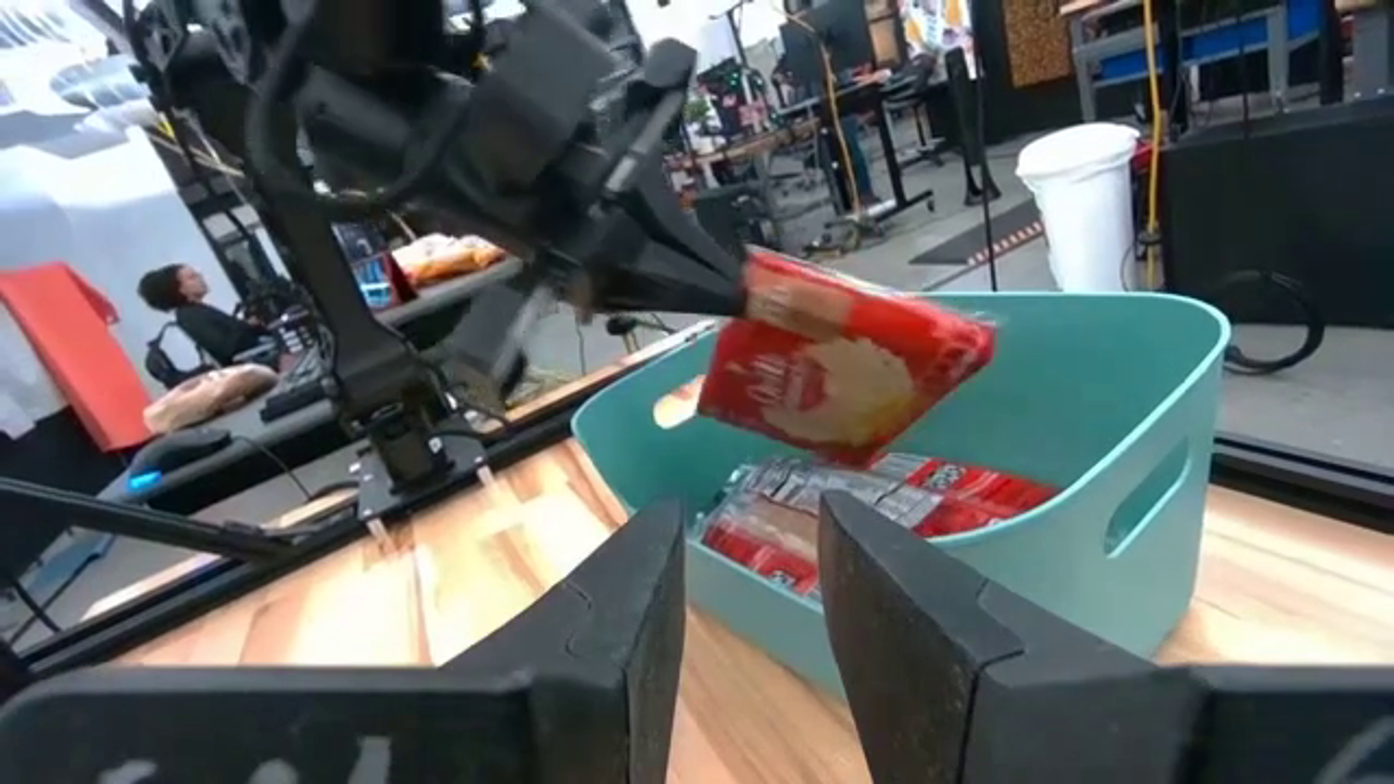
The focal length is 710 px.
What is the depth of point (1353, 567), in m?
0.276
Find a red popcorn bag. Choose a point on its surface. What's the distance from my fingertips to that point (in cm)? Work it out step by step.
Where the fingertips would meet: at (763, 515), depth: about 10.9 cm
Red popcorn bag: at (844, 356), depth: about 29.9 cm
Ahead = object depth - fingertip depth = 29.9 - 10.9 = 19.0 cm
Right of the fingertips: about 5.2 cm
Down from the fingertips: about -3.5 cm
Distance = sqrt(ahead^2 + right^2 + down^2) = sqrt(19.0^2 + 5.2^2 + (-3.5)^2) = 20.0 cm
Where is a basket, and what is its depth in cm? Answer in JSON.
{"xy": [1085, 410], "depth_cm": 31.4}
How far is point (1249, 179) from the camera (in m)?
1.748
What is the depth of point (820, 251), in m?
3.922
